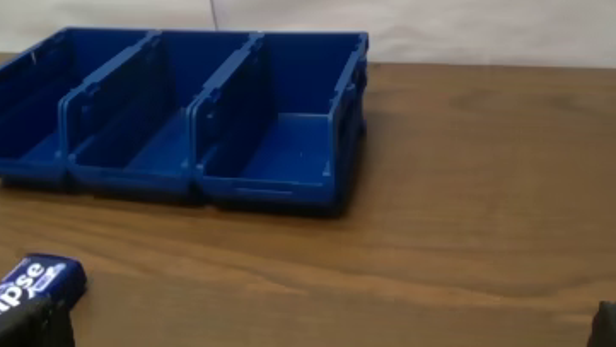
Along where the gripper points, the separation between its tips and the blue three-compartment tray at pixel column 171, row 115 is 15.3 inches.
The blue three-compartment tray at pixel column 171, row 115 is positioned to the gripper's left.
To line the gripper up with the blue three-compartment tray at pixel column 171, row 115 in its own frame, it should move 6.3 inches left and 6.3 inches down.
